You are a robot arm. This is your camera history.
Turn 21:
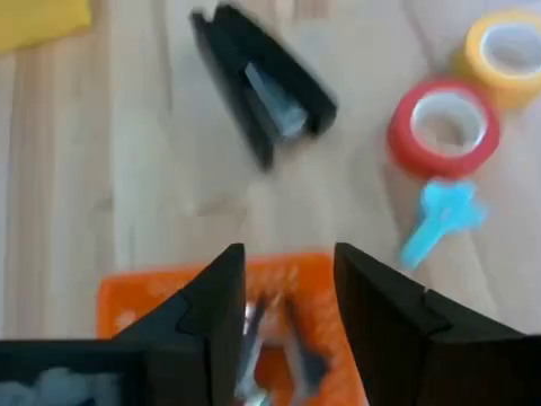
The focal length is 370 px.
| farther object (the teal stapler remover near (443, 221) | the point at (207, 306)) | The teal stapler remover near (443, 221). |
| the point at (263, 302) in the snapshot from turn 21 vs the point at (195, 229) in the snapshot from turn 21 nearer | The point at (263, 302) in the snapshot from turn 21. |
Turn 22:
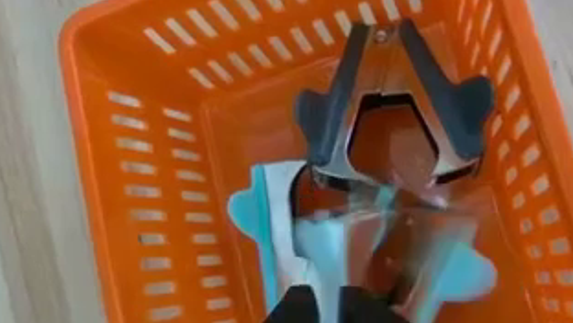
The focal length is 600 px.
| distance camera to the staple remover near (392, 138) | 17.4 centimetres. |
